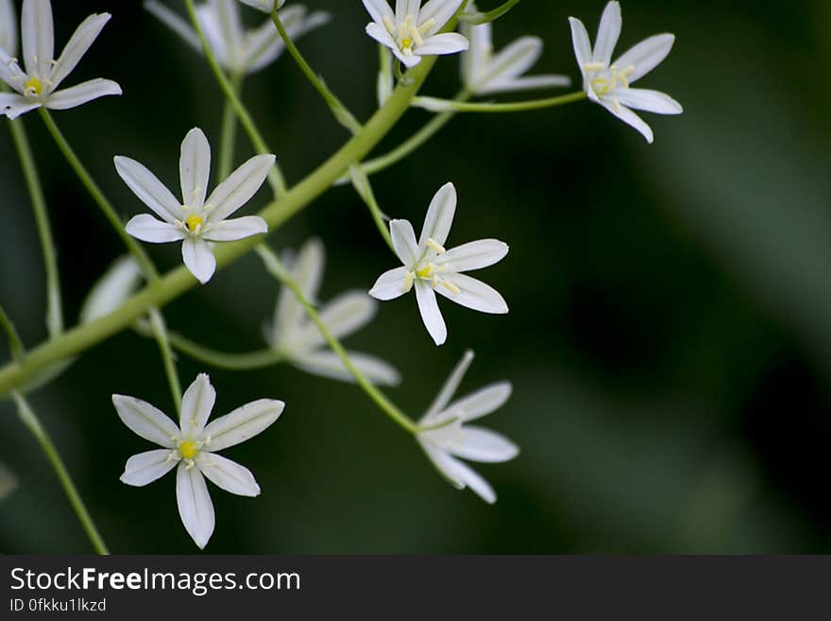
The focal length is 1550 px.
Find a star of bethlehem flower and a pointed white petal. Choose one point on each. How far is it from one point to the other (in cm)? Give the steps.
Star of bethlehem flower: at (195, 449), depth ~ 23.4 cm
Pointed white petal: at (195, 504), depth ~ 23.4 cm
Offset in the image plane ~ 0.8 cm
Depth offset = 23.4 - 23.4 = 0.0 cm
Straight-line distance = sqrt(offset in the image plane**2 + depth offset**2) = sqrt(0.8**2 + 0.0**2) = 0.8 cm
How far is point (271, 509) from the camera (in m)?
0.35
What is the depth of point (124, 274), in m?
0.29
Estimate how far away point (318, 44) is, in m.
0.36
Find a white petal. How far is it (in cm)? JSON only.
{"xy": [342, 373], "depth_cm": 29.6}
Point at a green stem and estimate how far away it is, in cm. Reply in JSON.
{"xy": [42, 229], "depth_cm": 26.8}
